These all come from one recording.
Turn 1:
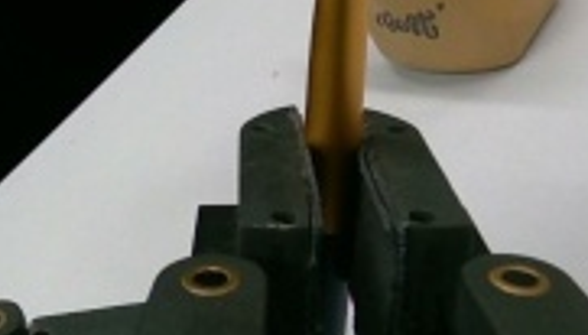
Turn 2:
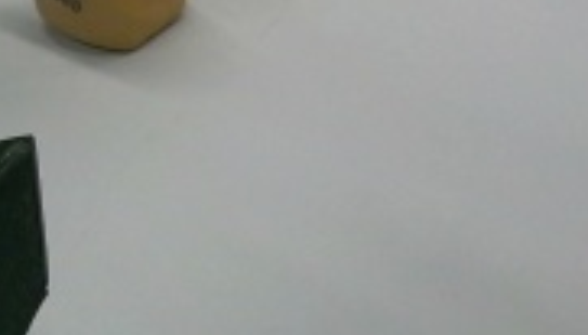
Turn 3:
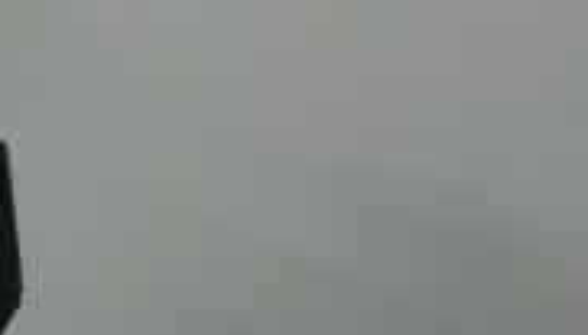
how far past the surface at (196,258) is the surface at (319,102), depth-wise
Seen from the camera, the surface at (319,102) lies further off than the surface at (196,258) by about 4.7cm.

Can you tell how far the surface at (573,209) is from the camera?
From the viewpoint of this photo, the surface at (573,209) is 22.2cm away.

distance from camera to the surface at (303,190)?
The distance between the lens and the surface at (303,190) is 22.4cm.

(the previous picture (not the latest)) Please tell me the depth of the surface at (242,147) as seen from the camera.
From where the picture was taken, the surface at (242,147) is about 31.0cm away.

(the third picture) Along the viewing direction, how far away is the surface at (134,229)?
The range from the camera to the surface at (134,229) is 21.1cm.

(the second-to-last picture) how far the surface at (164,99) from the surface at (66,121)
Measured point to point, the surface at (164,99) and the surface at (66,121) are 4.6cm apart.

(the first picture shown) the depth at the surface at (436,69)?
The z-distance from the camera to the surface at (436,69) is 30.2cm.

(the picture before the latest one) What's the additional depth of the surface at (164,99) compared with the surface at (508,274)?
The range offset of the surface at (164,99) beyond the surface at (508,274) is 7.8cm.

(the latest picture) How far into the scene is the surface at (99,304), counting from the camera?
The surface at (99,304) is at a depth of 19.3cm.

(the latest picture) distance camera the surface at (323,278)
The photo places the surface at (323,278) at a depth of 20.1cm.

